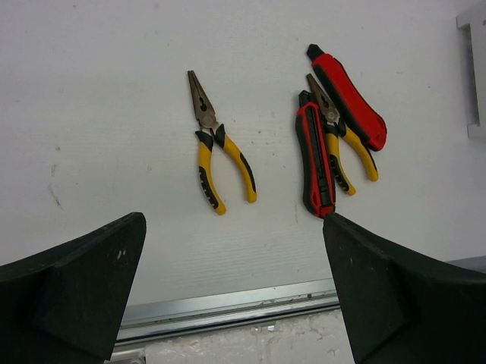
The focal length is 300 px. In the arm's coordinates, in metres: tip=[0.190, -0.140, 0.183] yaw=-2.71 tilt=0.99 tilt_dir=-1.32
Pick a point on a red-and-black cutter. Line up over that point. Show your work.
Red-and-black cutter: pixel (315, 164)
Spot straight below the gripper: (196, 213)
Offset right in the picture ≈ 0.140 m
Offset up in the picture ≈ 0.059 m
Picture right, in the arm's axes = (cos(yaw), sin(yaw)) = (cos(-2.71), sin(-2.71)) = (-0.908, -0.418)
Picture up, in the arm's axes = (-sin(yaw), cos(yaw)) = (0.418, -0.908)
Move = offset right * picture right + offset up * picture up = 0.140 * (-0.908, -0.418) + 0.059 * (0.418, -0.908) = (-0.102, -0.112) m
New position = tip + move = (0.190, -0.140) + (-0.102, -0.112) = (0.088, -0.252) m
Distance to move = sqrt((-0.102)^2 + (-0.112)^2) = 0.151 m
Lined up to begin with (within 0.02 m)? 0.151 >= 0.02, so no
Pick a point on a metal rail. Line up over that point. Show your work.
Metal rail: pixel (227, 308)
Spot straight below the gripper: (196, 213)
Offset right in the picture ≈ 0.034 m
Offset up in the picture ≈ -0.107 m
Picture right, in the arm's axes = (cos(yaw), sin(yaw)) = (cos(-2.71), sin(-2.71)) = (-0.908, -0.418)
Picture up, in the arm's axes = (-sin(yaw), cos(yaw)) = (0.418, -0.908)
Move = offset right * picture right + offset up * picture up = 0.034 * (-0.908, -0.418) + (-0.107) * (0.418, -0.908) = (-0.076, 0.083) m
New position = tip + move = (0.190, -0.140) + (-0.076, 0.083) = (0.114, -0.057) m
Distance to move = sqrt((-0.076)^2 + 0.083^2) = 0.113 m
Lined up to begin with (within 0.02 m)? 0.113 >= 0.02, so no
